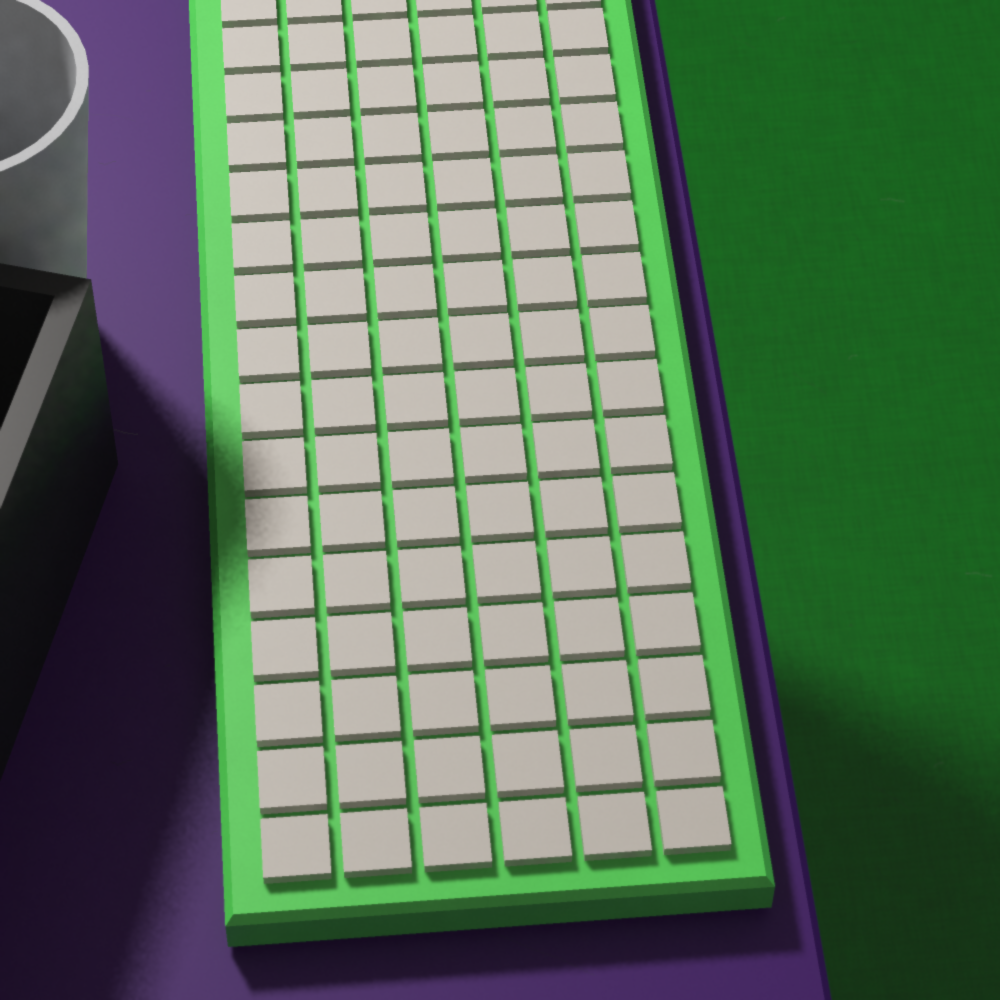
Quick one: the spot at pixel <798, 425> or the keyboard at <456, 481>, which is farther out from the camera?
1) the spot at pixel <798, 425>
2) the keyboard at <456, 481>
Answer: 1
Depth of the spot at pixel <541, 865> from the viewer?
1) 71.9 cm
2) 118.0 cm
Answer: 1
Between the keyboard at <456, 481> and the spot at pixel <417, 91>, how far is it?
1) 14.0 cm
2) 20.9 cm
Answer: 1
